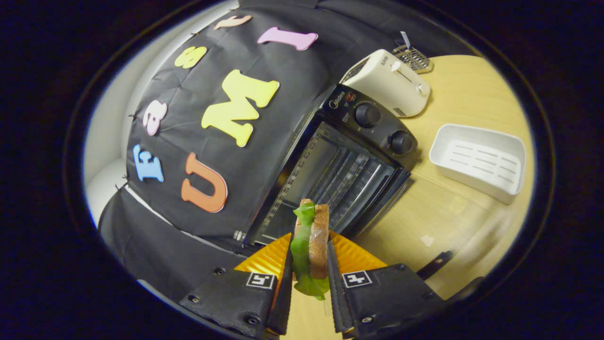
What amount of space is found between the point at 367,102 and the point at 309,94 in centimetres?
47.0

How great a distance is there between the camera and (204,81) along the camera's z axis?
0.491 meters

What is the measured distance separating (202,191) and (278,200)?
710mm

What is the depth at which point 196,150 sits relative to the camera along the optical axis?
0.612 meters

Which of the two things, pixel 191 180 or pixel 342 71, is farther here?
pixel 191 180

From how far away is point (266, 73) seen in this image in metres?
0.504

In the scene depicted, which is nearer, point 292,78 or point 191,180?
point 292,78

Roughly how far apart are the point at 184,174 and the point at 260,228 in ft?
2.416

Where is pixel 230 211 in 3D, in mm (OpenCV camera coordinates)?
(-386, 227, 717)

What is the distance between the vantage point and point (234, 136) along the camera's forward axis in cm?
60.6

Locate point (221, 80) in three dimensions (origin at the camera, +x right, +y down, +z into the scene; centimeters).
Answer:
(-38.3, -49.1, 50.5)

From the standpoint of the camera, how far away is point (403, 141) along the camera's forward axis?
16.8 cm

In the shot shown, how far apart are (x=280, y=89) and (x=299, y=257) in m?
0.642

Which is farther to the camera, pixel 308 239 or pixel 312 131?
pixel 312 131

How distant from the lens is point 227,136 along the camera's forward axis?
60.5cm

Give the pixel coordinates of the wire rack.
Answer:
(348, 176)

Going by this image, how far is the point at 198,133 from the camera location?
0.588 m

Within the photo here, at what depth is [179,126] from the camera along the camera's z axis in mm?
560
